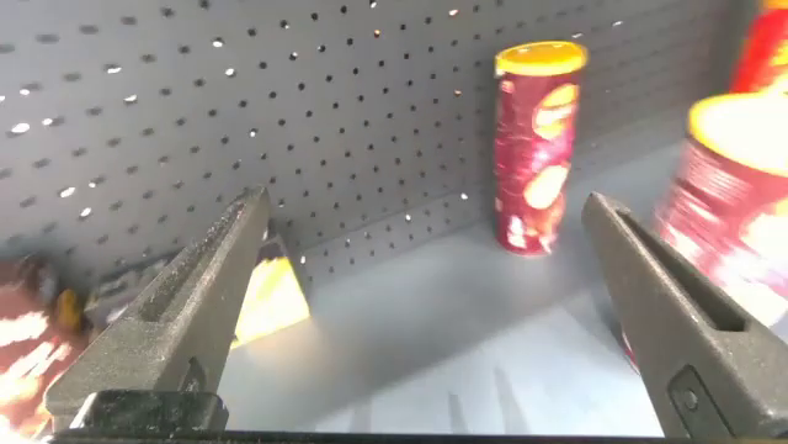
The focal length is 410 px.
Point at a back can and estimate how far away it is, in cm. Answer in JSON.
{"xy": [534, 147], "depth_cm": 36.8}
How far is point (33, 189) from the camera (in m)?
0.295
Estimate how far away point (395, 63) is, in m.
0.363
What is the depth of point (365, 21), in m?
0.333
